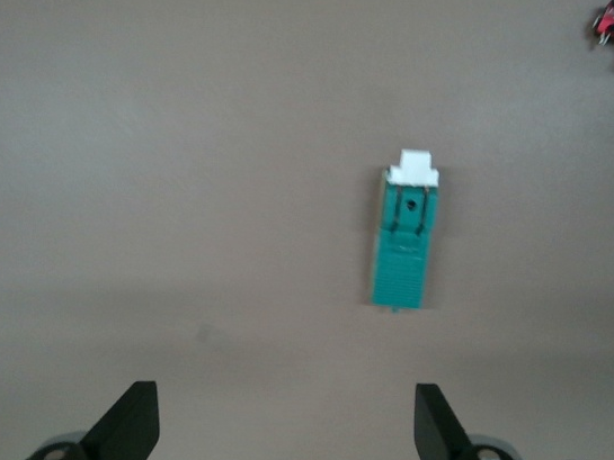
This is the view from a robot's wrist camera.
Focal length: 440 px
Guess how far the load switch at (x=406, y=244) is from the lens. (Unit: meters)

0.379

Guess how far the spot at (x=56, y=143) is from the lens. (Unit: meters)

0.433

Guess how far the spot at (x=109, y=376) is from the lens. (Unit: meters)

0.445

Guess how far the spot at (x=601, y=127) is from the lens. (Unit: meters)

0.388

Guess how far the spot at (x=104, y=182) is from the lens. (Unit: meters)

0.432

Guess how far the spot at (x=18, y=429) is from the lens. (Unit: meters)

0.458

distance camera the spot at (x=204, y=196)
(Unit: meters)

0.424

what is distance of the spot at (x=266, y=377) to the camera
(Unit: meters)

0.431

